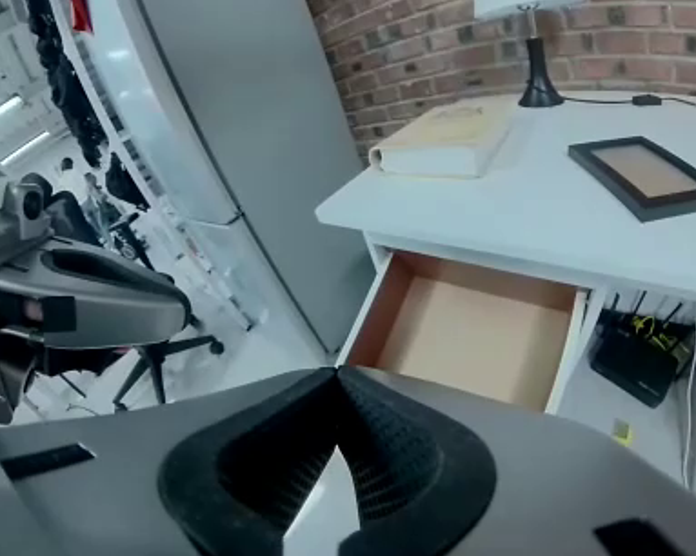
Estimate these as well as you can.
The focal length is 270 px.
Query: How far do you reckon the drawer at pixel (478,327) is from pixel (558,177)? Measure in centimetres. Use a full sentence.
Result: The actual distance between the drawer at pixel (478,327) and pixel (558,177) is close to 26.1cm.
Query: Distance from pixel (542,55) to pixel (478,297)? Measure in centimetres. Use a full sentence.
Result: The estimated distance from pixel (542,55) to pixel (478,297) is 48.7cm.
